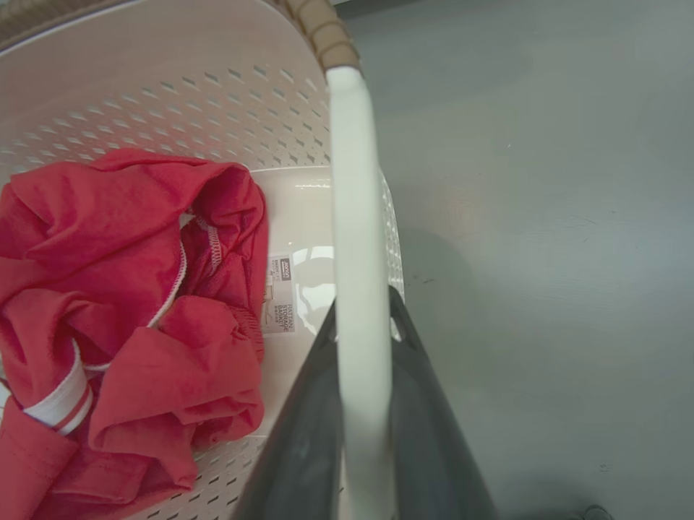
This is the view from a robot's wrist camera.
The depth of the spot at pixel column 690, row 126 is 252 mm.
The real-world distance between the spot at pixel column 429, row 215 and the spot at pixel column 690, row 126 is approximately 212 mm.
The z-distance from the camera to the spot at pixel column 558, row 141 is 282 mm.
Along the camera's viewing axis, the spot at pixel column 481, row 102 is 307 mm out.
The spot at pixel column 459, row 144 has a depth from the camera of 311 mm.
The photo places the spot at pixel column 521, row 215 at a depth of 289 mm.
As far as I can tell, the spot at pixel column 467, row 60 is 313 mm from the camera.
